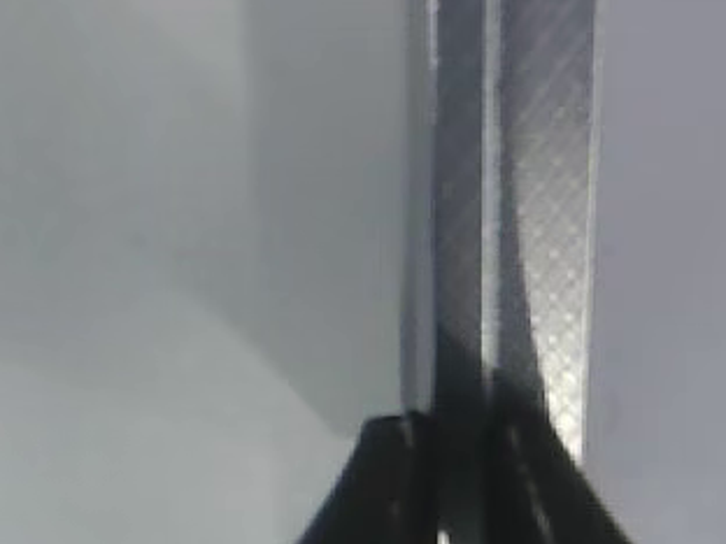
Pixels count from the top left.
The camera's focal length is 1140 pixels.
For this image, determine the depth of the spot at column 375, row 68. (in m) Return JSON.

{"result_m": 0.121}

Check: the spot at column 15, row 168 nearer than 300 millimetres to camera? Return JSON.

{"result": true}

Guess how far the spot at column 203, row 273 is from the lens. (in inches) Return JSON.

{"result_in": 5.2}

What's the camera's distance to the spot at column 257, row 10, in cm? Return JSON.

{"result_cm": 11.9}

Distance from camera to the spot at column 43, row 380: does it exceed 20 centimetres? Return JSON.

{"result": false}

